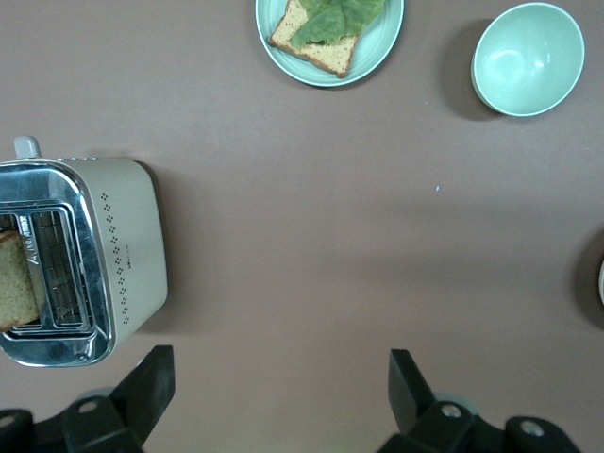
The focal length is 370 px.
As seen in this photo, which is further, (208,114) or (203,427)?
(203,427)

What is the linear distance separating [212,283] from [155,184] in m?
0.179

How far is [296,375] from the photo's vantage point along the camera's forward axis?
0.608 metres

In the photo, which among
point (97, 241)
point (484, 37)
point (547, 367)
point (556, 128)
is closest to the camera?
point (97, 241)

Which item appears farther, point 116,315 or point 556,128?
point 556,128

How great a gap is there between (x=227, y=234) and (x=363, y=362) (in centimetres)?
30.2

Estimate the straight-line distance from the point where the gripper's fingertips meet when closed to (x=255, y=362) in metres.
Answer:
0.477

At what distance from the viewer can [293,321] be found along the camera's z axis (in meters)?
0.590

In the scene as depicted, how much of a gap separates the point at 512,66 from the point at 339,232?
12.97 inches

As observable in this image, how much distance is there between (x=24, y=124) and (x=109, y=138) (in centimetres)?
13.5

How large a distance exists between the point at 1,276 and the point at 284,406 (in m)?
0.449

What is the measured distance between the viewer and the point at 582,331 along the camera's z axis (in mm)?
565

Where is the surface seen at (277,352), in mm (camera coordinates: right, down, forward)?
(-45, 201, 602)

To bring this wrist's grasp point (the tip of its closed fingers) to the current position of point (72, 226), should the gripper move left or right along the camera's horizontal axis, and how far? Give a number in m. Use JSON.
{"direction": "left", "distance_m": 0.263}

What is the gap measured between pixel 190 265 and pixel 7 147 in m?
0.337

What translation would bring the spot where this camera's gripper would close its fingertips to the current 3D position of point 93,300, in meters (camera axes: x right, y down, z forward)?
(-0.252, 0.025, 0.287)

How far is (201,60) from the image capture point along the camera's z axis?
525 mm

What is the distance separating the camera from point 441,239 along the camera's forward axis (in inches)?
21.76

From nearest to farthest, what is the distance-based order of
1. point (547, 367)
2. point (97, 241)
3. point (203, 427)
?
point (97, 241)
point (547, 367)
point (203, 427)

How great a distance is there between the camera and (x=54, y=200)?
417 mm

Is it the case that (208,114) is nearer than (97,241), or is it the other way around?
(97,241)

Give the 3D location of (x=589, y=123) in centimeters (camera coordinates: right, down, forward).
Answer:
(40.0, -15.1, 51.0)

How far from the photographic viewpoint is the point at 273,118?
53.5 cm

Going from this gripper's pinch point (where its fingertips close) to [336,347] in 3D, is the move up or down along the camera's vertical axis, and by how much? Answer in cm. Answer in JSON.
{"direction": "down", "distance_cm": 12.8}

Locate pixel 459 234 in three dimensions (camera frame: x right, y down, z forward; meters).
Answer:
(0.232, 0.006, 0.550)

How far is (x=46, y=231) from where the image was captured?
0.449m

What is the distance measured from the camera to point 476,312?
570 mm
